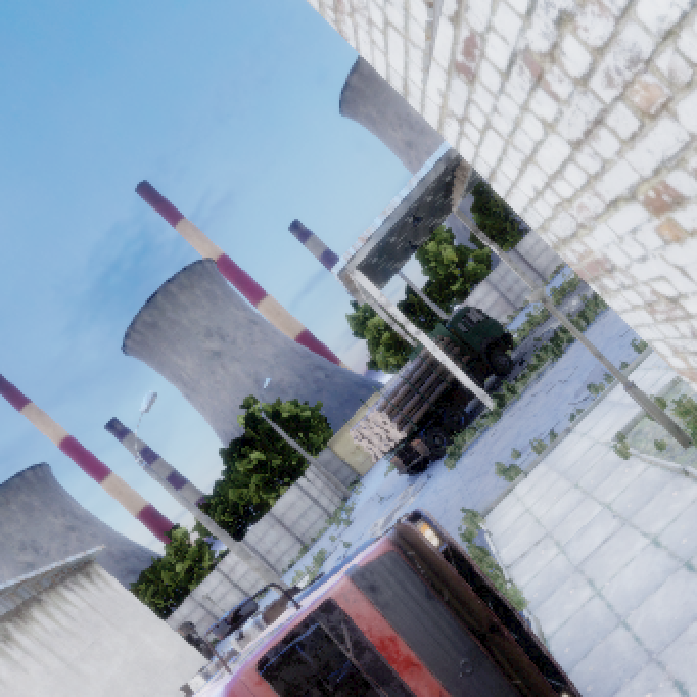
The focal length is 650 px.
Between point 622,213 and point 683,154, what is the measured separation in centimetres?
133

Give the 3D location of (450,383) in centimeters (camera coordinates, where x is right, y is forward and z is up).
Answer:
(452, 2874, -173)

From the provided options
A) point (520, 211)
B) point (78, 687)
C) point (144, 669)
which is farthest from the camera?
point (144, 669)

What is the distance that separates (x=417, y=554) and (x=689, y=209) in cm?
401

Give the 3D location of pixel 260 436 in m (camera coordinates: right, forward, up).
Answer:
(-6.61, 49.48, -7.00)

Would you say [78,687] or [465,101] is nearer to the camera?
[465,101]

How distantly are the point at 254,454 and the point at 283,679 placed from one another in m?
41.1

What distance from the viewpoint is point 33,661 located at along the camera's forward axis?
66.6 feet

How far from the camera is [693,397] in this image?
10954mm

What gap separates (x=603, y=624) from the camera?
7.49 m

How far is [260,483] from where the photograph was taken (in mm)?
45701

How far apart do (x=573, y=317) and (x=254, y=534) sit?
2664cm

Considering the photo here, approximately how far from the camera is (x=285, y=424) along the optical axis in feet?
176

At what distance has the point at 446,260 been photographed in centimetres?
5424

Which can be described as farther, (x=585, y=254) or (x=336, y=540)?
(x=336, y=540)

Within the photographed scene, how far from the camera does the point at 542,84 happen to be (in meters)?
5.00

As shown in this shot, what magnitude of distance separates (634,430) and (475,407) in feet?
61.8

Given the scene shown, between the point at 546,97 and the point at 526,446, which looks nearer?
the point at 546,97

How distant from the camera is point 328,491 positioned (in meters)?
48.1

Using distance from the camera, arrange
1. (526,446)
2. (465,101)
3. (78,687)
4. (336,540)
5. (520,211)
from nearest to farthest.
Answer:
(465,101), (520,211), (526,446), (78,687), (336,540)

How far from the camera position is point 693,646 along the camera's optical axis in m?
5.91

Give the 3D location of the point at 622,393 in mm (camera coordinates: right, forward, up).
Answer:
(6109, 14341, -1083)

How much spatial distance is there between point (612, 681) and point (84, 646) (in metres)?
21.5
